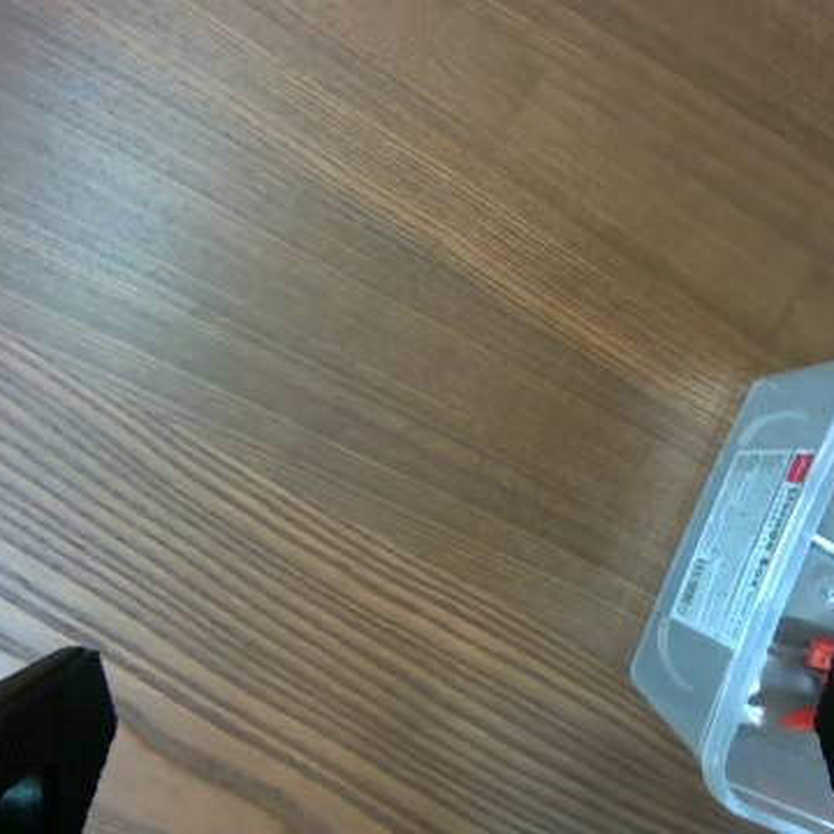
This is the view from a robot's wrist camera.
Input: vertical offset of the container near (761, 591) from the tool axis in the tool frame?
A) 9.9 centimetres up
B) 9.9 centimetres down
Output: B)
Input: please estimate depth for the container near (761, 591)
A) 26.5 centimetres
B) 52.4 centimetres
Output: A)
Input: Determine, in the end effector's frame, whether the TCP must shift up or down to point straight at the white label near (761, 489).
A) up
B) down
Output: B)
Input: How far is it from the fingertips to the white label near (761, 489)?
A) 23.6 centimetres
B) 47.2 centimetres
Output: A)
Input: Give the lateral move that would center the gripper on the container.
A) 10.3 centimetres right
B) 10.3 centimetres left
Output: A)
